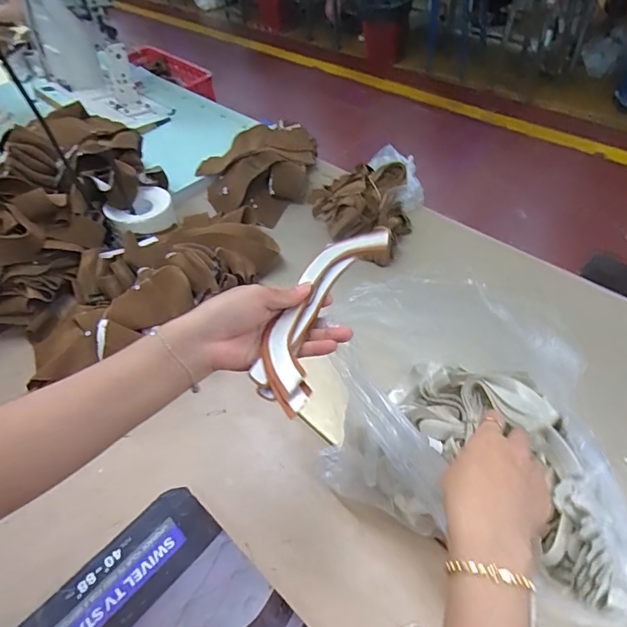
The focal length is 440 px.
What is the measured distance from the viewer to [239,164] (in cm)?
101.0

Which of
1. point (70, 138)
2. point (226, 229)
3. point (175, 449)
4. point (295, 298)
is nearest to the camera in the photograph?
point (295, 298)

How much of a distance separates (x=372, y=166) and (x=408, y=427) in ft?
2.372

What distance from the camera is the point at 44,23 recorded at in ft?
4.089

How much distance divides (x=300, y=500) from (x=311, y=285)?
317 mm

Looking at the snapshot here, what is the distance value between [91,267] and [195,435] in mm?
367

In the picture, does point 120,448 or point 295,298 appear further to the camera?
point 120,448

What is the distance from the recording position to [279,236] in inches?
37.56

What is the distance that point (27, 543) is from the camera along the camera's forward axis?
0.588 m

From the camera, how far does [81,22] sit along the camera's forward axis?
116.6 centimetres

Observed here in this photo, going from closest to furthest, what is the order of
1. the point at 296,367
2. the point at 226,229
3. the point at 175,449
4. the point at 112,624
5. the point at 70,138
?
the point at 296,367
the point at 112,624
the point at 175,449
the point at 226,229
the point at 70,138

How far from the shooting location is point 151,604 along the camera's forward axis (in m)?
0.528

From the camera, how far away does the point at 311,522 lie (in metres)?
0.567

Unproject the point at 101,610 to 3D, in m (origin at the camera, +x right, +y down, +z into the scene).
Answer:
(-0.252, 0.352, 0.529)

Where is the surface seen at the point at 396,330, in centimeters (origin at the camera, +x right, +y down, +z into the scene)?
(9.1, 1.8, 48.5)

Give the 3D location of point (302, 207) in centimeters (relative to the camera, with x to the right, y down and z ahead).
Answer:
(-2.5, -23.5, 98.3)

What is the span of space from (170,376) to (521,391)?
37.4 centimetres

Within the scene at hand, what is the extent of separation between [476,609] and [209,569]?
0.388 metres

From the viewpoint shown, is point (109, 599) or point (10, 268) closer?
point (109, 599)

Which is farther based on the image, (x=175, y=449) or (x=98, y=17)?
(x=98, y=17)

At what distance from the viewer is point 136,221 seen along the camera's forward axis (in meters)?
0.867

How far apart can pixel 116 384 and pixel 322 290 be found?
0.194m

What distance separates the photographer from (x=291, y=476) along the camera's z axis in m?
0.604
